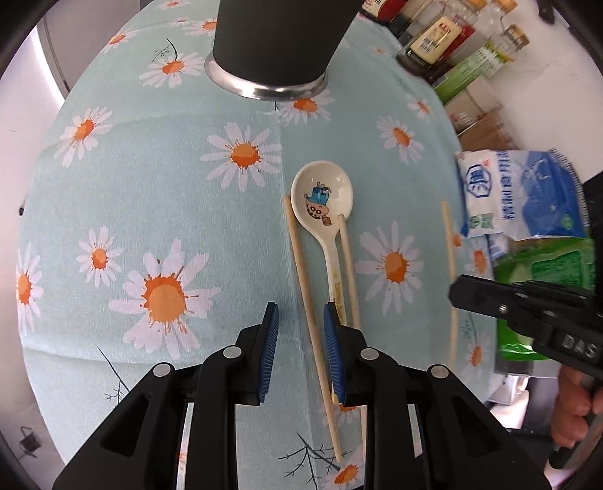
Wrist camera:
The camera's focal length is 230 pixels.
Q1. 0.1 meters: is the white ceramic spoon at (322, 196) farther than that from the camera?
A1. yep

Q2. Can you tell how far point (299, 368) is from the camera in m? Reply in plain English.
A2. Approximately 0.129 meters.

Q3. Need to know the nearer one: point (213, 161) or point (113, 308). Reply in plain English.
A3. Point (113, 308) is closer to the camera.

Q4. I need to know if the cloth at (113, 189) is closer than 0.078 meters to the camera.
A4. nope

